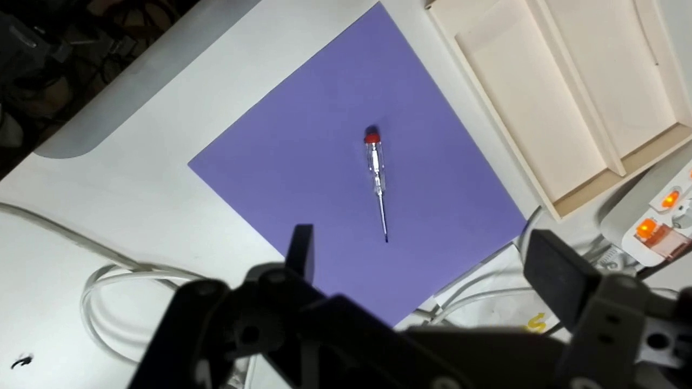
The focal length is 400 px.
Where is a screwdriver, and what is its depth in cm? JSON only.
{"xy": [373, 145], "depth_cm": 42.5}
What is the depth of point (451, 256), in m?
0.506
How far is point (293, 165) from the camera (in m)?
0.437
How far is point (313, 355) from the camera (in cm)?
9.7
